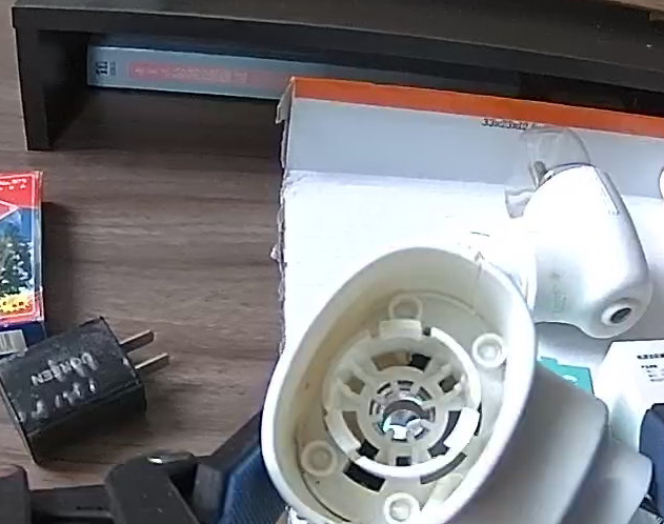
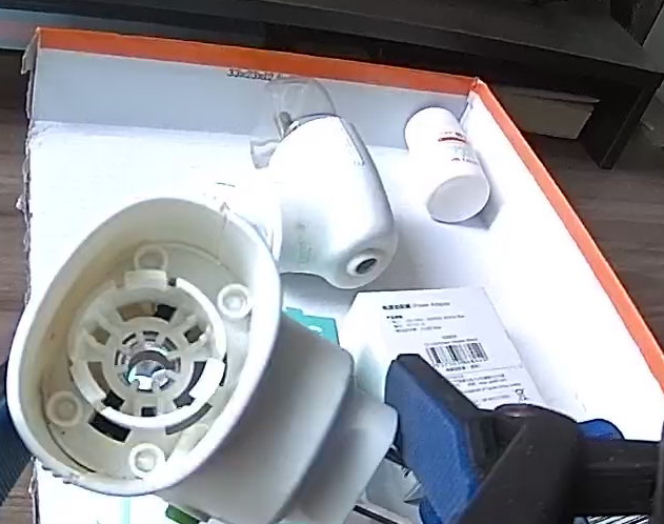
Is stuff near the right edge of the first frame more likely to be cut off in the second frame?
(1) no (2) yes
1
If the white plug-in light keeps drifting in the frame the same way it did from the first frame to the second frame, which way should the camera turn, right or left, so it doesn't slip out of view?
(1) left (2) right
1
